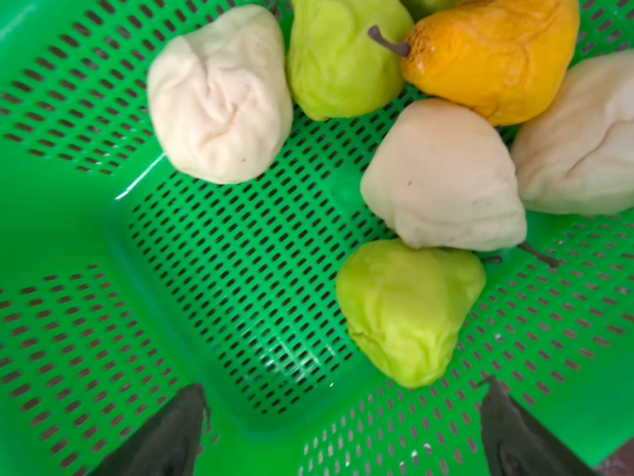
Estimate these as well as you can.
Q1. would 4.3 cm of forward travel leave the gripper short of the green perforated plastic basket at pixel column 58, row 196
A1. Yes.

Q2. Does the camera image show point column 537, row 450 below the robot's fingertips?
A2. Yes.

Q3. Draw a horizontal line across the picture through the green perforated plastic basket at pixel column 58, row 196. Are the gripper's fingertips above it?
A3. No.

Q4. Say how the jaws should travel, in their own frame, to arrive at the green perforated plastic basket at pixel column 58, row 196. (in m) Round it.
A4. Move the gripper 0.17 m left, 0.02 m up and 0.10 m forward.

